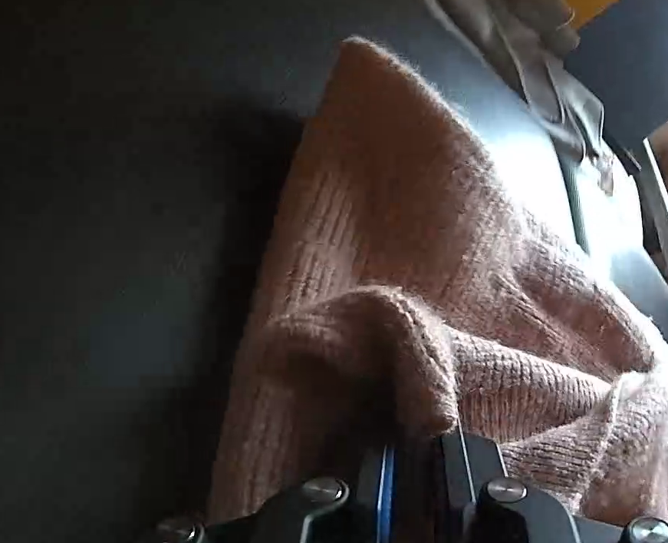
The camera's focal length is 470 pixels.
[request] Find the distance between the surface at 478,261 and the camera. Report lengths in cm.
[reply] 15.8 cm.
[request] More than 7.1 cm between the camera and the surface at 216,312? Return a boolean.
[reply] True
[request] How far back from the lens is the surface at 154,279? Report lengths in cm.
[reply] 12.7 cm.
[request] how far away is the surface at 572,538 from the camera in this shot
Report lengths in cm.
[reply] 5.8 cm.
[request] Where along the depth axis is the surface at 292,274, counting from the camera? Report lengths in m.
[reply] 0.139 m.
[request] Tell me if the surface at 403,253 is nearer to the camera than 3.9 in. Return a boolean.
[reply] False
